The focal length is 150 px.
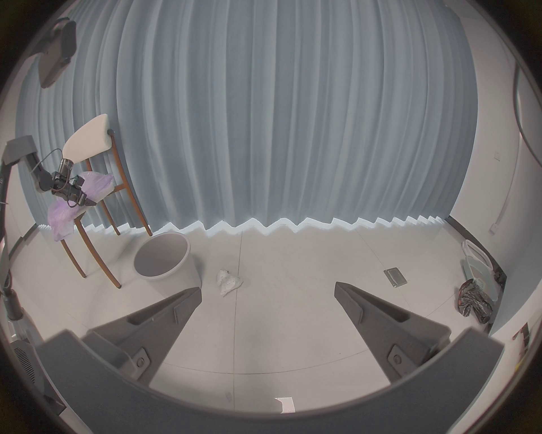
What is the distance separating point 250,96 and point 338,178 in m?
0.626

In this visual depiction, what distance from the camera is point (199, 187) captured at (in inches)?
28.17

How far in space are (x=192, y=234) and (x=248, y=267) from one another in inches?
17.91

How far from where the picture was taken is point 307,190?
800 mm

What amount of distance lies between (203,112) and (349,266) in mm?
1066

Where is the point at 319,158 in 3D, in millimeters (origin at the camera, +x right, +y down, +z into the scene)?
(267, -313, 716)

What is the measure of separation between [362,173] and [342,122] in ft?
1.045

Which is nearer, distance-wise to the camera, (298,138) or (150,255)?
(150,255)

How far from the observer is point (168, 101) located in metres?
0.512

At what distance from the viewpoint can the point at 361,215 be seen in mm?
926

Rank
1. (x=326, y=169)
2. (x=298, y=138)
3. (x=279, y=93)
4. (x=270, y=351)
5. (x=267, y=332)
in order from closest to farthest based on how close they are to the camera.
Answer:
1. (x=270, y=351)
2. (x=267, y=332)
3. (x=279, y=93)
4. (x=298, y=138)
5. (x=326, y=169)

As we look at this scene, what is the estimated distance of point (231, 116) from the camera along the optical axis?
1.835 feet

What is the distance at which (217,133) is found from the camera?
0.617m

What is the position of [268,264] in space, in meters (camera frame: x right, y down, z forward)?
(-0.004, 0.229, 0.702)

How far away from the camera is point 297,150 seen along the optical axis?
690 millimetres

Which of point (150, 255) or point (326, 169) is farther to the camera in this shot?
point (326, 169)

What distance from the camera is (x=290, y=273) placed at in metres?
0.654

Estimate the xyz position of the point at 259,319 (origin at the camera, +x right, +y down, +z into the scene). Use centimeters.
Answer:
(-3.7, 38.2, 47.8)

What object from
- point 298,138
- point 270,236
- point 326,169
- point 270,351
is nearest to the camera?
point 270,351

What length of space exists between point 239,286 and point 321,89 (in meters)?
0.962

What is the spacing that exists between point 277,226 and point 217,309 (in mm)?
603

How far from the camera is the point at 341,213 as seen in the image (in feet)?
2.995

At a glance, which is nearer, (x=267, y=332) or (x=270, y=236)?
(x=267, y=332)
